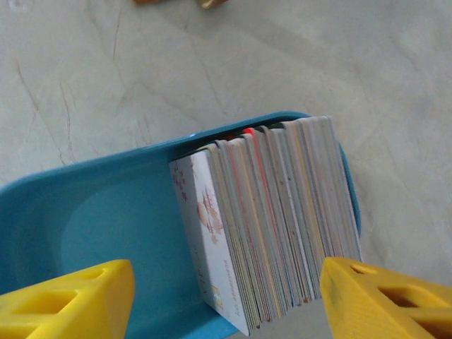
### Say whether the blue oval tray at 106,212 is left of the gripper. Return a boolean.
true

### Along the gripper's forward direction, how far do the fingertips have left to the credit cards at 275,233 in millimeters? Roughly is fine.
Around 34 mm to go.

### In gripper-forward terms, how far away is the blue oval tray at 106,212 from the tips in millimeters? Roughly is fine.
About 61 mm along the axis.

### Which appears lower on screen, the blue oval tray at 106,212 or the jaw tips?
In the photo, the jaw tips appear lower than the blue oval tray at 106,212.

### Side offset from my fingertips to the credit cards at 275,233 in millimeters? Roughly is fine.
Something like 22 mm to the right.

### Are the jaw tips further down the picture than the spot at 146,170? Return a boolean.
True.

